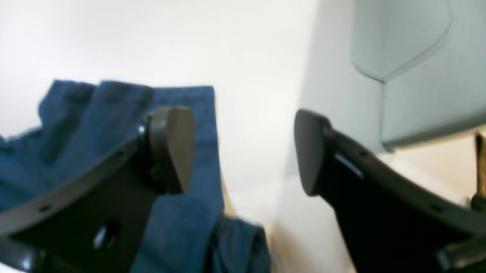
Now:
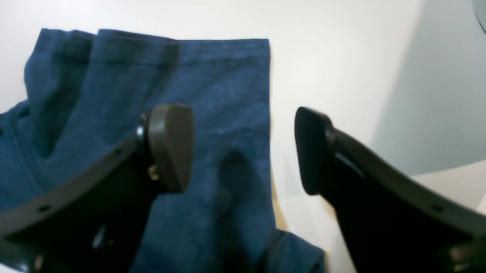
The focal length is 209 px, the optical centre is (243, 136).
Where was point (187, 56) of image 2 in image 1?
[159, 96]
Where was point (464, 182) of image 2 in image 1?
hidden
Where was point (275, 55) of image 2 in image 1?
[218, 96]
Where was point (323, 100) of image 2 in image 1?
[253, 122]
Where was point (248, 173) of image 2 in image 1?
[204, 173]
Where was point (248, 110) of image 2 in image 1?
[202, 130]
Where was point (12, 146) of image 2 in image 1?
[22, 159]
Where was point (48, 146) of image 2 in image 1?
[51, 158]
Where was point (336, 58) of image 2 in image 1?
[258, 96]
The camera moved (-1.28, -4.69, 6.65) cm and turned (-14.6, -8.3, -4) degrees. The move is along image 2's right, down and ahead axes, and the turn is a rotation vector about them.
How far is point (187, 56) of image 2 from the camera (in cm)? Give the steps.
Same point in image 1: (159, 96)
Lens distortion: small
With the camera's turn undone = (159, 96) rotated by (14.6, 8.3, 4) degrees = (192, 35)
Disparity in y = 35 - 56 = -21 px
Pixels from centre = 35 - 136 = -101 px
Depth = (focal length · move down - pixels from centre · move ahead) / disparity = (209 · (-4.69) - (-101) · 6.65) / (-21) = (-980.21 - (-671.65)) / (-21) = -308.56 / (-21) = 14.7 cm
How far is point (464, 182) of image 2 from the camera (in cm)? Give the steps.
Same point in image 1: hidden, so can't triangulate
Depth by eye ≈ 17.7 cm
